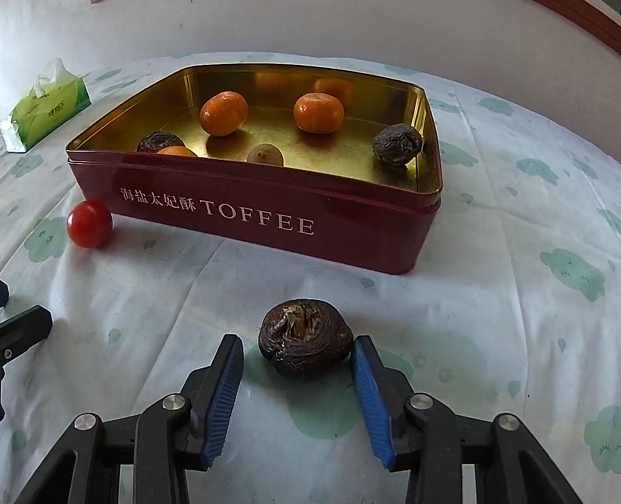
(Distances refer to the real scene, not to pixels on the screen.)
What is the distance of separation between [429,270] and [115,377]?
167mm

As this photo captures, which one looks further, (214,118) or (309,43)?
(309,43)

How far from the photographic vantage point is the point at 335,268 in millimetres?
158

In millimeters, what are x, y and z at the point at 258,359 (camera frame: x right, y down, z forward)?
(-22, 45, 124)

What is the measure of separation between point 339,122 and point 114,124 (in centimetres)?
18.8

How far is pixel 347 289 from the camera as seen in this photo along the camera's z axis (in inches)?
5.88

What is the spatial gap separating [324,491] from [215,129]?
25.4cm

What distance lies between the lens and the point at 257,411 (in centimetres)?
10.9

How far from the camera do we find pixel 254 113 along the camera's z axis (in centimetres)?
27.9

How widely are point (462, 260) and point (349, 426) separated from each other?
0.114m

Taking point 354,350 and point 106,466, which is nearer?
point 106,466

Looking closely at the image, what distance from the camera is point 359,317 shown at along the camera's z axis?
0.139 metres

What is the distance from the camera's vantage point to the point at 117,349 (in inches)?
4.71

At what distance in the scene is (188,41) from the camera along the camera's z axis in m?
0.581

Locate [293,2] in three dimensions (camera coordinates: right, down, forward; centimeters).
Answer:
(-2.8, -51.1, 47.4)

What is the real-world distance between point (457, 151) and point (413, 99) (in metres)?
0.063

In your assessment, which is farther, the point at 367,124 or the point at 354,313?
the point at 367,124

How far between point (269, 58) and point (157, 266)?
1.410 ft

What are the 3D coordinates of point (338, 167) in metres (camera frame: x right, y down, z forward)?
(0.021, -0.062, 0.220)

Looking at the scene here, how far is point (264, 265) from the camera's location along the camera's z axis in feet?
0.514

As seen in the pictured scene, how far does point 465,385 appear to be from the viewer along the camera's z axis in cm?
11.7

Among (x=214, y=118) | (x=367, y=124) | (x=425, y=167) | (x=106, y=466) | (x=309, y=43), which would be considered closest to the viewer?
(x=106, y=466)

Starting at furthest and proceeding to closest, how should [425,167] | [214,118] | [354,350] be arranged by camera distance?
[214,118]
[425,167]
[354,350]
